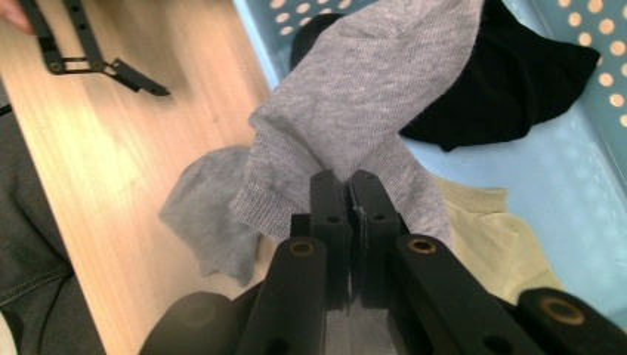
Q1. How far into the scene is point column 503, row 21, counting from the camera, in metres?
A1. Its depth is about 0.228 metres.

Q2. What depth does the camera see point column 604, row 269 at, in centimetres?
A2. 22.5 centimetres or so.

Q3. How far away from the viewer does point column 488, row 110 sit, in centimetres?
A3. It's 21.8 centimetres away.

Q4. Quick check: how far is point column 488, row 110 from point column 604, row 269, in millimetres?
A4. Roughly 140 millimetres in a straight line.

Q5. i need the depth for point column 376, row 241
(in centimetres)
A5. About 7.8 centimetres.

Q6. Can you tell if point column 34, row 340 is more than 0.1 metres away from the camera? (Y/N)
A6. Y

